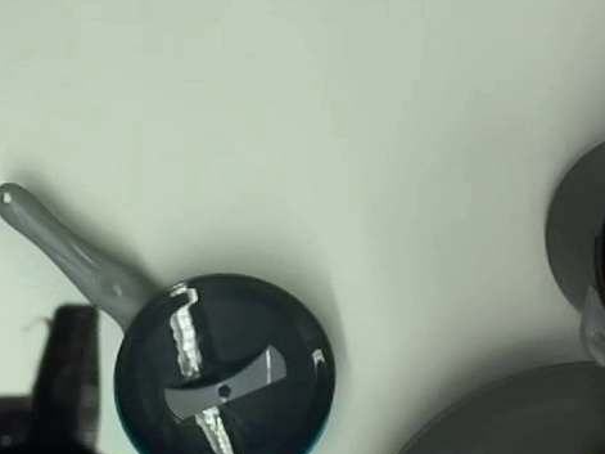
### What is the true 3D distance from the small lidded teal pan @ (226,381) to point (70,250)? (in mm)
Just about 106 mm.

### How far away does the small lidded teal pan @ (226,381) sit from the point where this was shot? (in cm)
Approximately 48.8 cm.

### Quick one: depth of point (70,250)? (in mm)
The camera is 481 mm from point (70,250).

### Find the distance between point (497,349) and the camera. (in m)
About 0.534 m.

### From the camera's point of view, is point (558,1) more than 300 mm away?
yes

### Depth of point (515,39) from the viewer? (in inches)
About 20.4 in from the camera.

